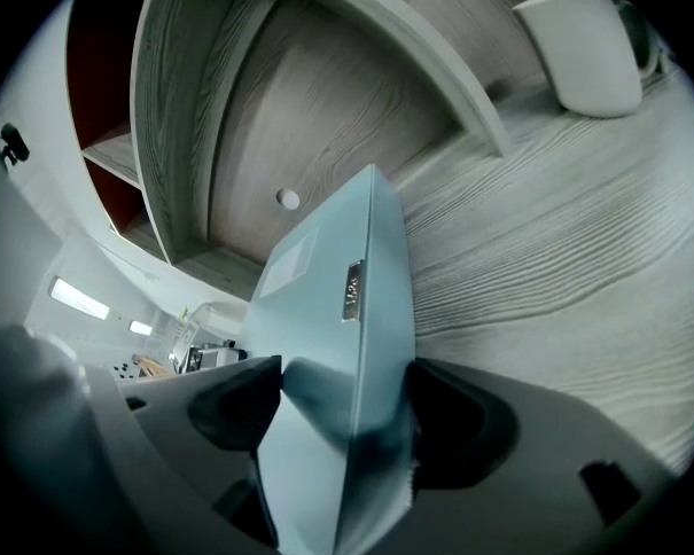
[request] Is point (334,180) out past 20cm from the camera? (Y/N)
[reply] Y
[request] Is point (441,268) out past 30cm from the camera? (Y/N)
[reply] N
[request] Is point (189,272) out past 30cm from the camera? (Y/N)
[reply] Y
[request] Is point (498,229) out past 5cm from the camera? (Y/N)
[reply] Y
